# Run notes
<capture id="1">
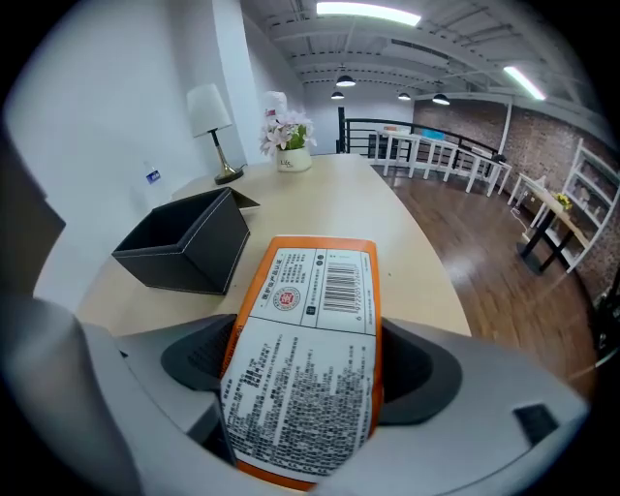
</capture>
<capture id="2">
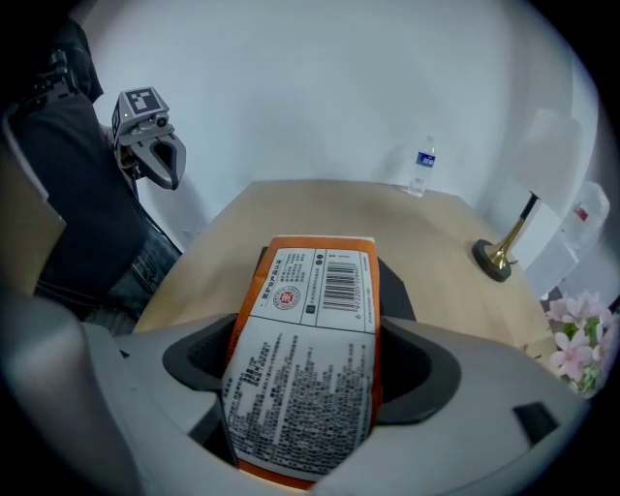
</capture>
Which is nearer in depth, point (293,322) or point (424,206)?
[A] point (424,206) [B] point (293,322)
[B]
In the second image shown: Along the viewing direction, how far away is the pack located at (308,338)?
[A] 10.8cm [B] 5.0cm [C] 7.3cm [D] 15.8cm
[C]
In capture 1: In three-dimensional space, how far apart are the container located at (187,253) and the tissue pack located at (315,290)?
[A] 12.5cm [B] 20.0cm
[A]
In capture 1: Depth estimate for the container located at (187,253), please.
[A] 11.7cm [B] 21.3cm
[A]
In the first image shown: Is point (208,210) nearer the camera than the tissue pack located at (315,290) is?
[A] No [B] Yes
[A]
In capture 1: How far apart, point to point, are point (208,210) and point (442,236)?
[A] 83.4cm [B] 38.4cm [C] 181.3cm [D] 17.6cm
[C]
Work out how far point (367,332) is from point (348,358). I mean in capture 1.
1.8cm
